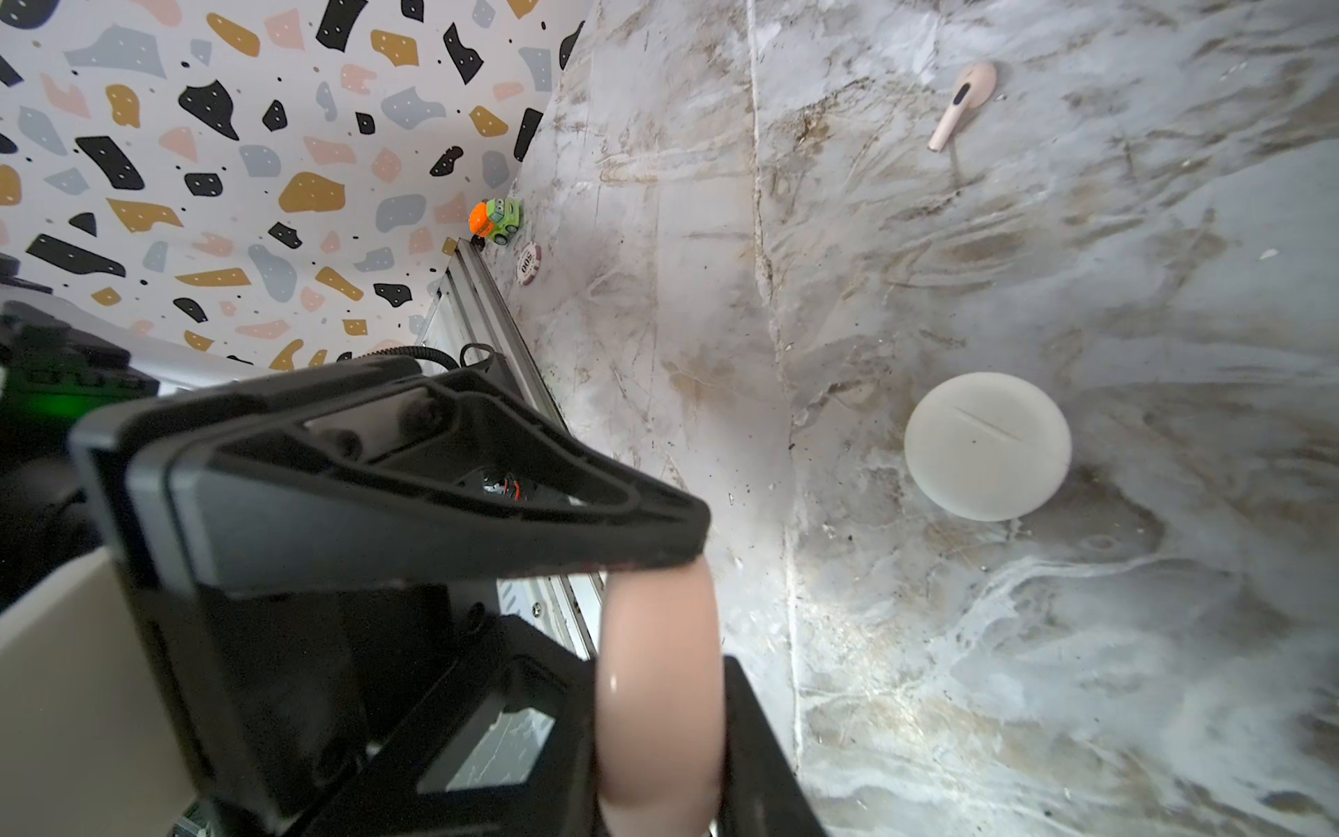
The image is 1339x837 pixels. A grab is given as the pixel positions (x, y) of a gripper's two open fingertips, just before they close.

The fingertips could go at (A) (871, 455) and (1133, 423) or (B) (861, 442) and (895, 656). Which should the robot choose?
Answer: A

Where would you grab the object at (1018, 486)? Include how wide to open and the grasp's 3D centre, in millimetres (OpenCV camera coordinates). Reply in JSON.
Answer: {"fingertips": [[921, 526], [1053, 360]], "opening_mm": 72, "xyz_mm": [121, 12, 175]}

